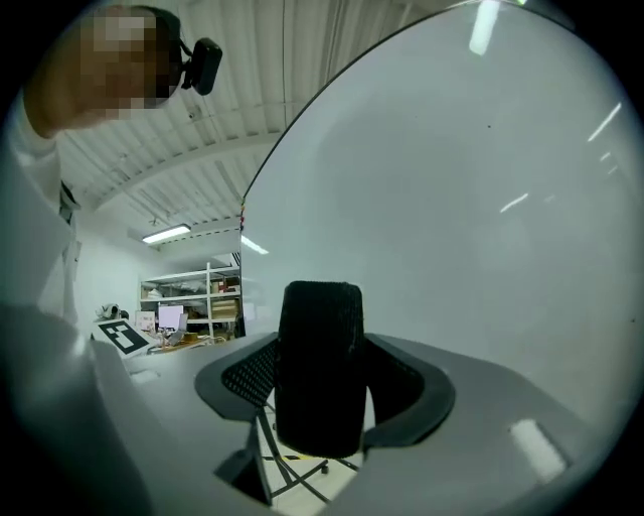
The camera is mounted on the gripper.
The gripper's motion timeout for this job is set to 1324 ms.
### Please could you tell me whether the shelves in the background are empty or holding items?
The shelves in the background are holding various items.

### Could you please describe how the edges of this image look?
The corners are dark and the view is curved, as with a wide fisheye lens.

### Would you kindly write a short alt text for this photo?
A fisheye view of a dark, textured object in front of a large pale panel, with a person and storage shelves to the left.

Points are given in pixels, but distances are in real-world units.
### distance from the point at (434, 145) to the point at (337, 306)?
0.219m

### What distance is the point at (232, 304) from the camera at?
2.161m

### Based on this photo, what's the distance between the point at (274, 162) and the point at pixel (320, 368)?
0.591m

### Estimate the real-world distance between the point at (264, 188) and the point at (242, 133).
1.660m

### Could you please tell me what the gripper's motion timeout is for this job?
The gripper's motion timeout for this job is 1324 ms.

